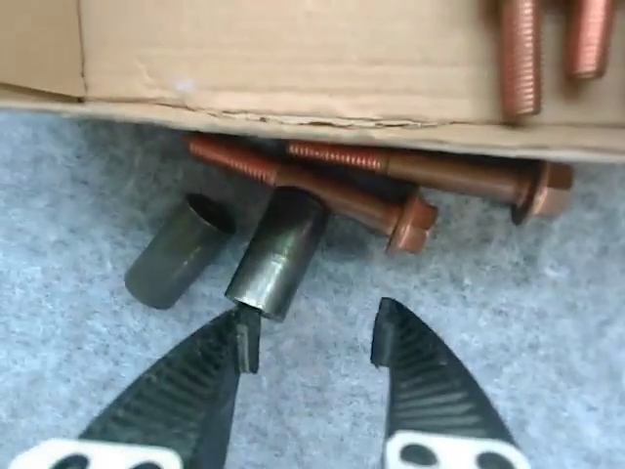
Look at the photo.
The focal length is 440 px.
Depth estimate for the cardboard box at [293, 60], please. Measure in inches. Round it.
5 in

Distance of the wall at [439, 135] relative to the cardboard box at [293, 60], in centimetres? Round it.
5 cm

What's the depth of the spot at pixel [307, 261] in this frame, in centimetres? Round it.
13 cm

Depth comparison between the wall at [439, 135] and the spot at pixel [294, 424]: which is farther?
the spot at pixel [294, 424]

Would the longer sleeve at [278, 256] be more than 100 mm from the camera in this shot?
yes

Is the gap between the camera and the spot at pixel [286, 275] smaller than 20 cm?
yes

